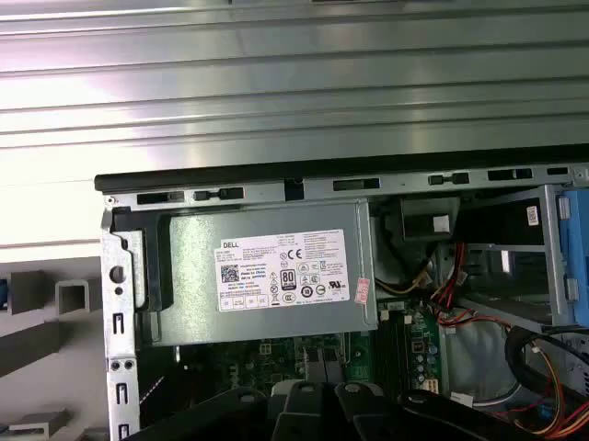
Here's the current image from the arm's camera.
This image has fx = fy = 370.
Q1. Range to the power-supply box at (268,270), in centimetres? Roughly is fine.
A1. 22 centimetres

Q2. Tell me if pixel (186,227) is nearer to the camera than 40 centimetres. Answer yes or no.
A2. yes

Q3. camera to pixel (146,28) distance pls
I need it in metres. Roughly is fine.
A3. 0.38 metres

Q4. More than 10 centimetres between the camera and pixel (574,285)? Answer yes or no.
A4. yes

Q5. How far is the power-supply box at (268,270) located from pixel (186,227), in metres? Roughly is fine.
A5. 0.05 metres

